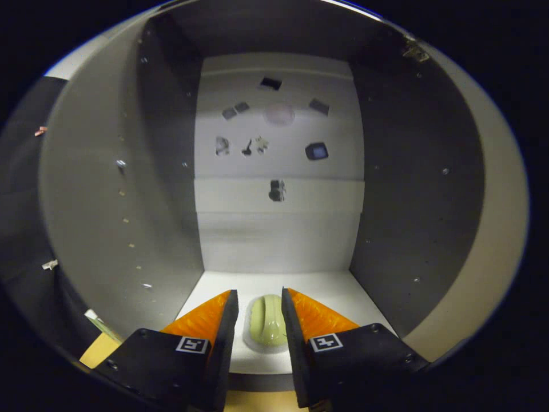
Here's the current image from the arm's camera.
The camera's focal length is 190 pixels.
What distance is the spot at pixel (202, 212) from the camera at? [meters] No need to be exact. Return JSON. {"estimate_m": 0.36}
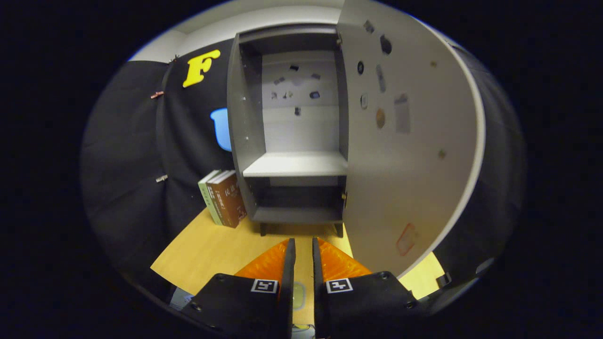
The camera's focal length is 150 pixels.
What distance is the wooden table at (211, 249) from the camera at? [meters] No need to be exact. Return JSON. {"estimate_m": 0.48}
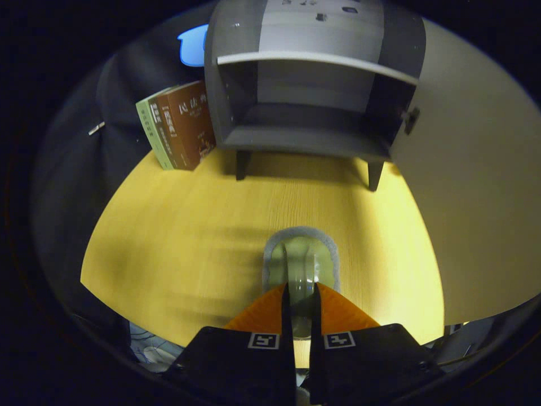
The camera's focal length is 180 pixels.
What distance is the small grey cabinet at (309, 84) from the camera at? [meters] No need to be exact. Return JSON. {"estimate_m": 0.44}
